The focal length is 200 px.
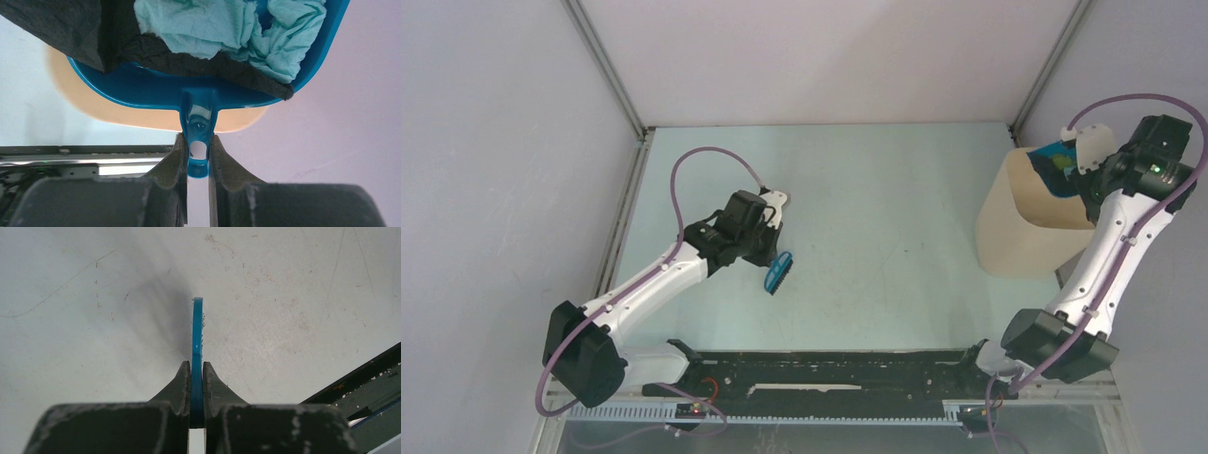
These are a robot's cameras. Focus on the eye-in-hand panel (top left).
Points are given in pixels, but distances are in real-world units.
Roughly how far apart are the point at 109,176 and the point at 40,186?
18.92 inches

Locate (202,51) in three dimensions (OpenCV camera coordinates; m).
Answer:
(0.000, -0.032, 0.104)

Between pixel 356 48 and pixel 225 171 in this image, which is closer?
pixel 225 171

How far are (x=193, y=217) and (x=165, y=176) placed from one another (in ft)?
1.587

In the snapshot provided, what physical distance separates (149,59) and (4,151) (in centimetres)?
42.9

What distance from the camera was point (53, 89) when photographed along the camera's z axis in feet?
1.185

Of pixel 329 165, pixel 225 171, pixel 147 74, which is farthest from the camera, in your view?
pixel 329 165

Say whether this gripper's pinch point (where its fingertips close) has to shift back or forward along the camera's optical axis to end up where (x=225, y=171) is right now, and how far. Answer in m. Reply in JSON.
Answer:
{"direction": "back", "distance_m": 0.066}

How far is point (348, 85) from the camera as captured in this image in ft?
0.638

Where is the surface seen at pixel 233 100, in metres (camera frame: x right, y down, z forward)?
(0.016, -0.007, 0.108)

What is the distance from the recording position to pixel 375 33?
17.6 cm

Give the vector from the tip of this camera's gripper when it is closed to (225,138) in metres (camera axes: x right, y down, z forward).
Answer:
(0.045, 0.030, 0.235)

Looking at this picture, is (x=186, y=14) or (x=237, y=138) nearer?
(x=186, y=14)

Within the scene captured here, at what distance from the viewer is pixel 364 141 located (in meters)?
0.181

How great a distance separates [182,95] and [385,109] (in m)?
0.175

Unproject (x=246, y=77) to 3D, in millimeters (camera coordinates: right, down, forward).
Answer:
(24, -19, 110)

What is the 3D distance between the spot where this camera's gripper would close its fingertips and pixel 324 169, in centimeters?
15.1

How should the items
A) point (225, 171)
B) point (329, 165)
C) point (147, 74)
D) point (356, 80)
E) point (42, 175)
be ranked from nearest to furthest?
point (225, 171) → point (147, 74) → point (356, 80) → point (329, 165) → point (42, 175)

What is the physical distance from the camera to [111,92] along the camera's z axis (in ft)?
0.318

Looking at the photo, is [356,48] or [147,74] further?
[356,48]

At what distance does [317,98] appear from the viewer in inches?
8.77

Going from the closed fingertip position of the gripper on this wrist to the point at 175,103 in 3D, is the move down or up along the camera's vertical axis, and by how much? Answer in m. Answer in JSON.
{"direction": "up", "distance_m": 0.022}

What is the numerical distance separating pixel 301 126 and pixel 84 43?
0.230 metres

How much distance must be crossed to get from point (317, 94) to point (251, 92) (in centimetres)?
14.8

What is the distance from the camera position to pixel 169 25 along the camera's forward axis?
9.5cm

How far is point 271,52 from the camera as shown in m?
0.103

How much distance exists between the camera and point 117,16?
95 millimetres
